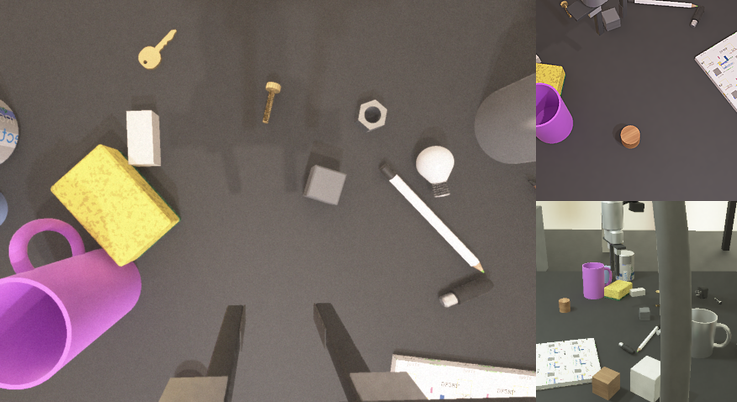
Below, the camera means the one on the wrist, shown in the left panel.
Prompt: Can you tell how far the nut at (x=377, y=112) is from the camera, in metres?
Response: It's roughly 0.291 metres from the lens.

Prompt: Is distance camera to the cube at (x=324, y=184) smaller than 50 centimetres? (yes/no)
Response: Yes

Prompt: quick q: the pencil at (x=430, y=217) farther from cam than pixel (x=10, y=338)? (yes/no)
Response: Yes

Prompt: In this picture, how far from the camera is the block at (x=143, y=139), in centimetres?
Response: Maybe 27.8 centimetres.

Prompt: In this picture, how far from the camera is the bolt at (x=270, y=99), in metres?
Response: It's roughly 0.288 metres from the lens.

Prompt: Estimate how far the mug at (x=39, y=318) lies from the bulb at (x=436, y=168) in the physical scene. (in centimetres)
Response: About 37.1 centimetres apart.

